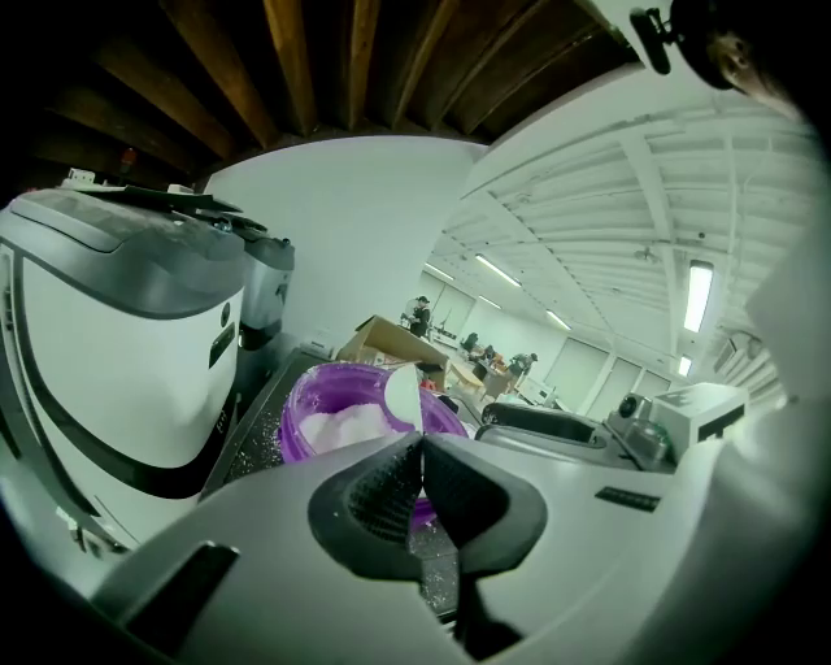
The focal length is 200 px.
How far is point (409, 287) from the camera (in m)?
1.481
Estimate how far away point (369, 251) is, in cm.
125.7
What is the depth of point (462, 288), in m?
5.194
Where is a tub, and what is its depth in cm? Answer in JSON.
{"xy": [318, 404], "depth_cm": 19.5}
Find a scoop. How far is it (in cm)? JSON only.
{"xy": [401, 395], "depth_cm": 14.2}
